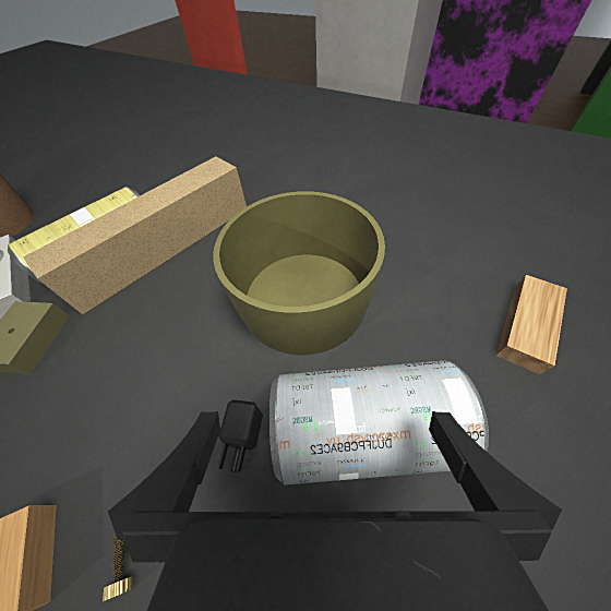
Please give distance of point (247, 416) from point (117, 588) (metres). 0.113
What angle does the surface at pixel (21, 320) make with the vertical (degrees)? 90
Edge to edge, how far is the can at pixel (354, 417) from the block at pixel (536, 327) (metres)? 0.065
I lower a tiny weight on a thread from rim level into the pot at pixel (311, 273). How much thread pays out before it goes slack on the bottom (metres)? 0.073
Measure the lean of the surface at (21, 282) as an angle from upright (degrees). 0
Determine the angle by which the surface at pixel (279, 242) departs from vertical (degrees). 5
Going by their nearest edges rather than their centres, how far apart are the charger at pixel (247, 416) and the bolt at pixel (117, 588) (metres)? 0.068
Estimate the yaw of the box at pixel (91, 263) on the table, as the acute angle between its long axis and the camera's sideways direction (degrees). 47
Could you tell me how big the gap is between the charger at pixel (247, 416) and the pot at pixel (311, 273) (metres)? 0.051
